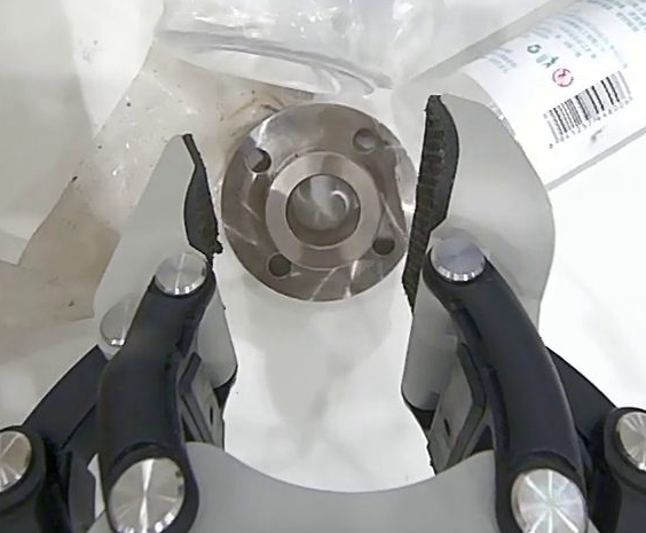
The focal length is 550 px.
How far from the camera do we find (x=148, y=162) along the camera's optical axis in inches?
6.32

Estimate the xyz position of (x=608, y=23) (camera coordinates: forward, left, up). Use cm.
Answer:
(11.7, -6.8, 5.6)

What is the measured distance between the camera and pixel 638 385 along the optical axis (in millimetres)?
178

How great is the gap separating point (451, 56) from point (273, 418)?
119 millimetres

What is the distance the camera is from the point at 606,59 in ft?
0.38

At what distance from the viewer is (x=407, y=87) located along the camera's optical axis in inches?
6.19

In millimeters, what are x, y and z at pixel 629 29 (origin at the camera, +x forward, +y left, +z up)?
(116, -72, 54)

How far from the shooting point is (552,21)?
0.13m

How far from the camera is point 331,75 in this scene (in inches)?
4.32

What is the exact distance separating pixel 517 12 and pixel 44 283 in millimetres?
159

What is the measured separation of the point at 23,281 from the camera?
168 mm

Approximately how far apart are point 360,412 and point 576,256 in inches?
3.17

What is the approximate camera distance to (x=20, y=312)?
17.0 centimetres

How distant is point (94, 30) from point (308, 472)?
144 millimetres

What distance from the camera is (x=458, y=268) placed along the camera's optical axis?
0.08 m

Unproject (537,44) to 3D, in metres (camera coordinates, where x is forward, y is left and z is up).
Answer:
(0.123, -0.051, 0.053)

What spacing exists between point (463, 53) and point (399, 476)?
0.13 m
